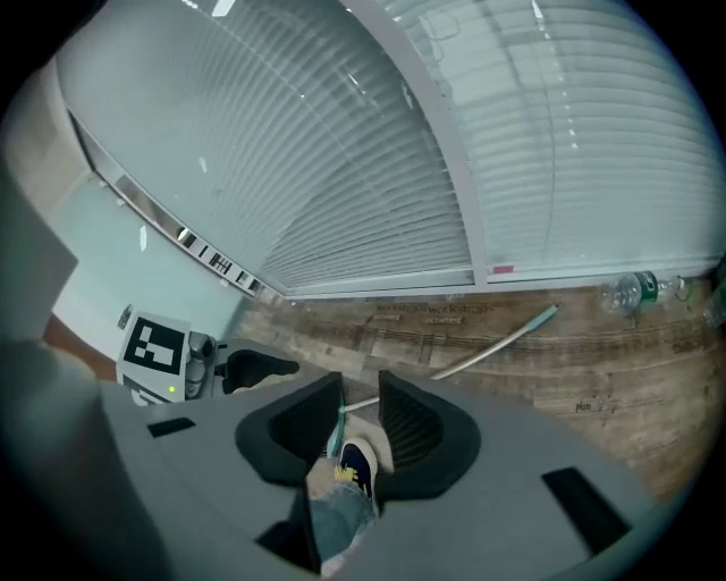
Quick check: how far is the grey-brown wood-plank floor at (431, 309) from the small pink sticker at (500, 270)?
roughly 24.4 cm
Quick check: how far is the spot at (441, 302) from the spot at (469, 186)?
roughly 38.0 cm
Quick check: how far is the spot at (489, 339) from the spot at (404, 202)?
roughly 41.3 cm
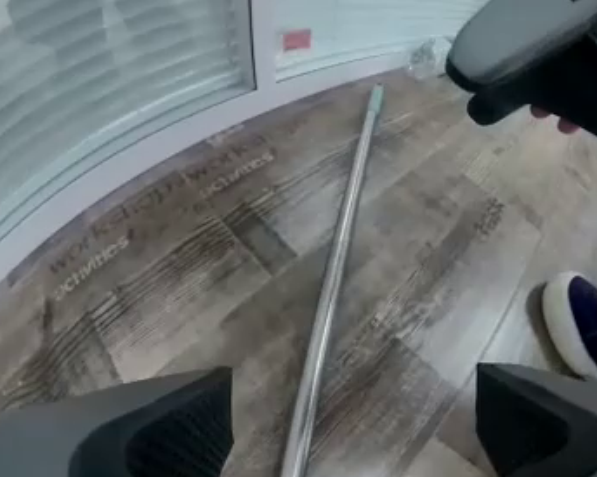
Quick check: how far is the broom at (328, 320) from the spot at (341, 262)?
roughly 5.9 cm
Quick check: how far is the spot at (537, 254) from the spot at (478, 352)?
roughly 18.2 cm
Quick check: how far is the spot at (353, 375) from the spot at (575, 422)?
roughly 19.0 cm
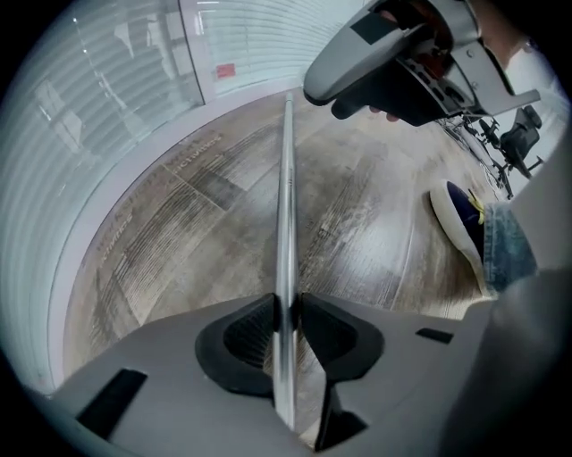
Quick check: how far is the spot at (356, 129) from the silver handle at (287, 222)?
roughly 27.7 cm
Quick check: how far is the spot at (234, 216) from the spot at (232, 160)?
roughly 10.0 cm
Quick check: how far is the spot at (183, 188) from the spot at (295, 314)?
roughly 20.8 cm
